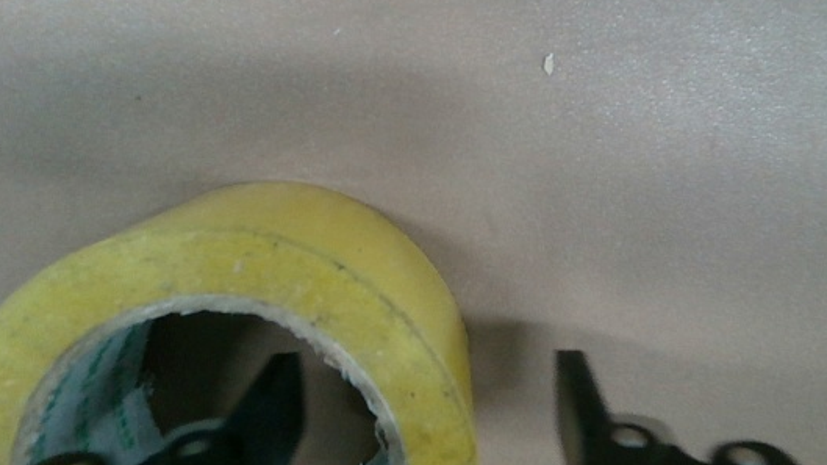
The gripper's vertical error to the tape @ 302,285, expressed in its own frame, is 4 cm up.
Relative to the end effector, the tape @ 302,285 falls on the left.
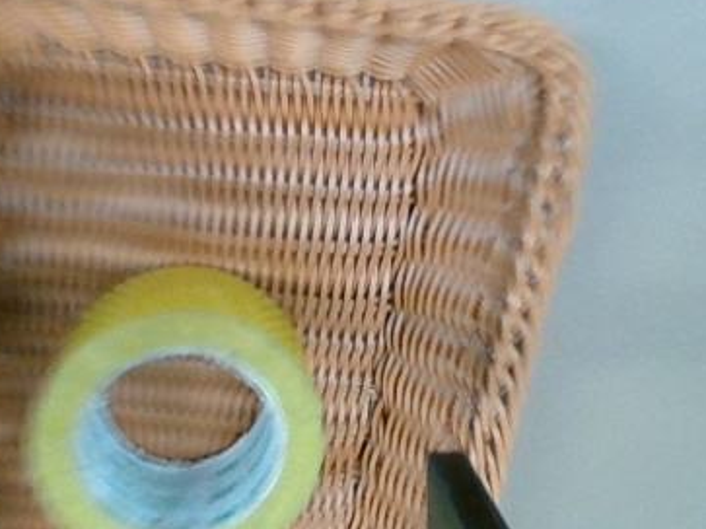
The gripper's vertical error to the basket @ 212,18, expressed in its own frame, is 11 cm up.
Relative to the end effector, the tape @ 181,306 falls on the left.
